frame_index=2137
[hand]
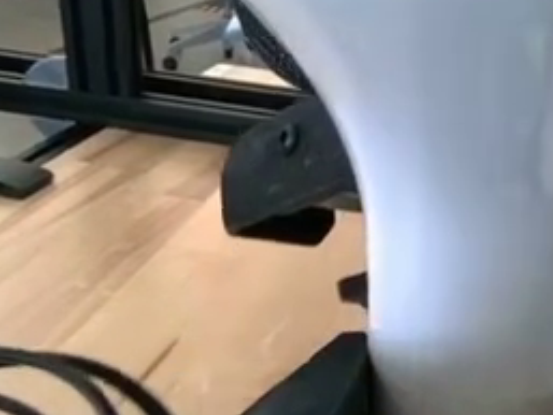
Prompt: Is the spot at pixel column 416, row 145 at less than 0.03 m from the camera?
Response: No

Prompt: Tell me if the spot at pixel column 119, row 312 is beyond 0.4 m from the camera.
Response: No

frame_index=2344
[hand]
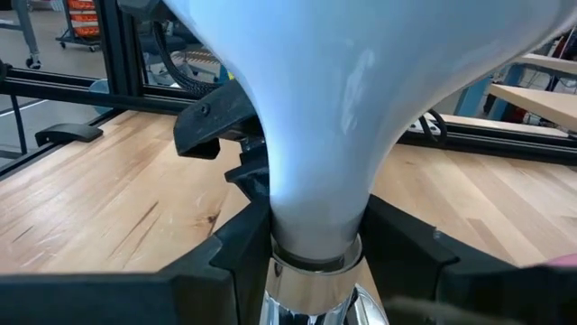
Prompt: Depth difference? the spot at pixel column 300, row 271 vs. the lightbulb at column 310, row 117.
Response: 0.025 m

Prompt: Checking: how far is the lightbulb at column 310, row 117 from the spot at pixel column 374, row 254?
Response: 0.049 m

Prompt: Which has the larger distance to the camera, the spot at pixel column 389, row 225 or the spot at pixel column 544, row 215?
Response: The spot at pixel column 544, row 215

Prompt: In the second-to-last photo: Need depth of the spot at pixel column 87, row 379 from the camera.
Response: 0.233 m

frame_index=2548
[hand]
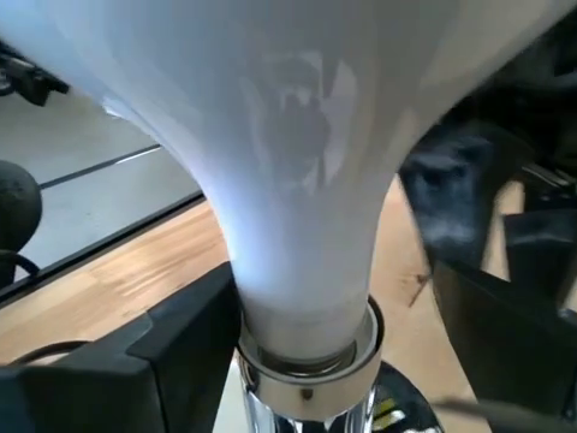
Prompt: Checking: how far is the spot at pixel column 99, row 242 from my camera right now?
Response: 0.260 m

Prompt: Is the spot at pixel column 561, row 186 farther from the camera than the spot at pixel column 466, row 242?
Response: Yes

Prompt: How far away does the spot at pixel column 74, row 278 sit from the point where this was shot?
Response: 0.230 m

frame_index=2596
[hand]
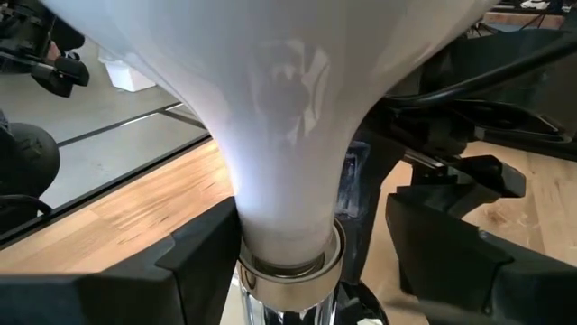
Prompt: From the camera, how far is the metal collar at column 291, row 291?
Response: 0.094 m

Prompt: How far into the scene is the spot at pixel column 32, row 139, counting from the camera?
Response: 0.533 m

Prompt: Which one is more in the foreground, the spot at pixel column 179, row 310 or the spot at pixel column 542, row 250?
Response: The spot at pixel column 179, row 310

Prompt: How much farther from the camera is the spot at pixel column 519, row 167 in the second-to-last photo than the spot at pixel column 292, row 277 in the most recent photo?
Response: 0.056 m

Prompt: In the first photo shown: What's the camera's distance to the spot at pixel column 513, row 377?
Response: 0.081 m

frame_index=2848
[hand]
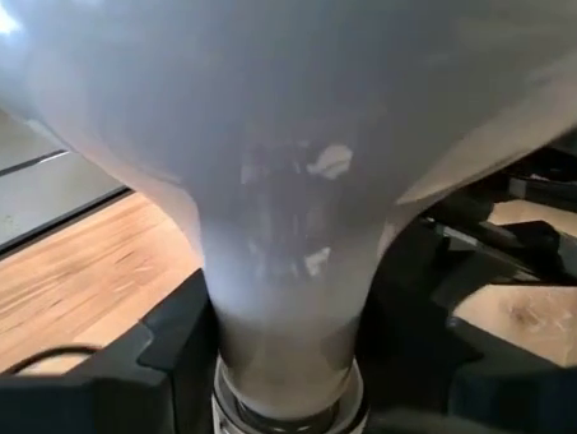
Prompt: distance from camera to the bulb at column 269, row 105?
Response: 0.046 m

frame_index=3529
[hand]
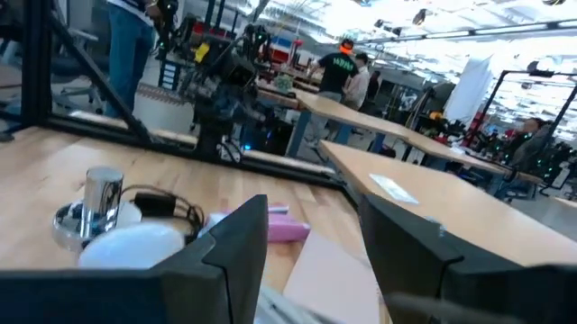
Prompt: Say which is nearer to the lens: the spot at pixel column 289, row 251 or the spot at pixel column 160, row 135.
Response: The spot at pixel column 289, row 251

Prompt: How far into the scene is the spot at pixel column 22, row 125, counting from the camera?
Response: 0.595 m

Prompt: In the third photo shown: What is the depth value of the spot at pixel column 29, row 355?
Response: 0.187 m

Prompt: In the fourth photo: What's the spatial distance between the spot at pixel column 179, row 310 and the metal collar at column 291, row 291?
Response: 0.042 m

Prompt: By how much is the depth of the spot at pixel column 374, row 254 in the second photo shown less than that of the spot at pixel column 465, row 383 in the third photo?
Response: 0.084 m

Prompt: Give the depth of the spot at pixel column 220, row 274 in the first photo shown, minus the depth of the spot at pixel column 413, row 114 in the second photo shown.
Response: 0.229 m

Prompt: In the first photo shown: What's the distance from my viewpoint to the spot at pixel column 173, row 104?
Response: 0.442 m

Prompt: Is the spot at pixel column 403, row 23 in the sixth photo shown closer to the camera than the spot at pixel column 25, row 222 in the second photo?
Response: No

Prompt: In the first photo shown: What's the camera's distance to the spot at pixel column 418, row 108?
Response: 0.067 m

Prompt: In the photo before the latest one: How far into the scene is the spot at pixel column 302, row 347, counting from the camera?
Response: 0.080 m

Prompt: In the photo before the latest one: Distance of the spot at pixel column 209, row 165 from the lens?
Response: 0.053 m

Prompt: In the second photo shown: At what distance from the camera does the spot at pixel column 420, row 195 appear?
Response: 0.297 m

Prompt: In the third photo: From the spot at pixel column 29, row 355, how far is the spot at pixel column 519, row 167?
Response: 0.232 m

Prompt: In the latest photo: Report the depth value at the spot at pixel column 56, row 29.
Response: 0.570 m

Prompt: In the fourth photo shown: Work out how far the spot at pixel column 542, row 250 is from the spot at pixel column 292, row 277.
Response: 0.196 m

